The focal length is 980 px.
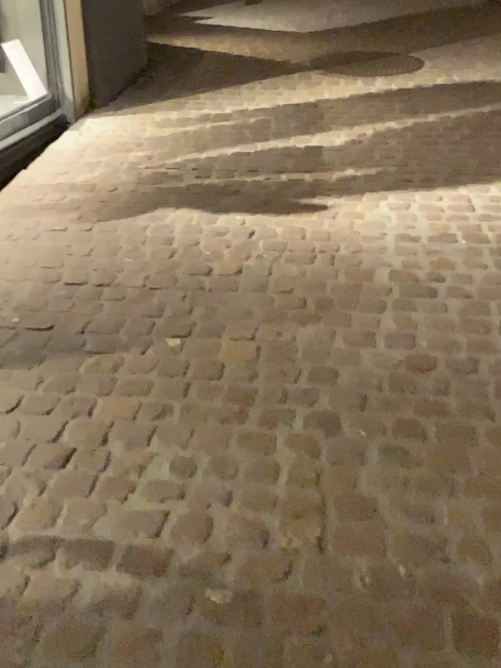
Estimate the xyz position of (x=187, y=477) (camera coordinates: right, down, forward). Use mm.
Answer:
(-141, 320, 2220)

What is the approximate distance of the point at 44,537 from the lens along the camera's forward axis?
2.05 m

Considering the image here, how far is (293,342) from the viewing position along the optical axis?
276 cm

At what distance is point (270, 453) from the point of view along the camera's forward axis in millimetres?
2291

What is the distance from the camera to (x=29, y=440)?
7.81 feet

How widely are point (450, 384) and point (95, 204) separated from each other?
71.4 inches

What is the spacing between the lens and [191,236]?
11.4 ft

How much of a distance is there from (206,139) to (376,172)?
906mm

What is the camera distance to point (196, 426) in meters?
2.40

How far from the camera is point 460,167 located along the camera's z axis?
4096mm

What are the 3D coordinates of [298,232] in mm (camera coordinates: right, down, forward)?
(172, -366, 3496)

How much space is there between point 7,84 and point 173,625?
143 inches

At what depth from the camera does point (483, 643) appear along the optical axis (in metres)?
1.75

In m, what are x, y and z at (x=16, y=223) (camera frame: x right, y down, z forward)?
(-0.88, -0.42, 3.67)

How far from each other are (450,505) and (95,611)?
0.77 metres

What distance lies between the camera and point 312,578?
1.91 meters
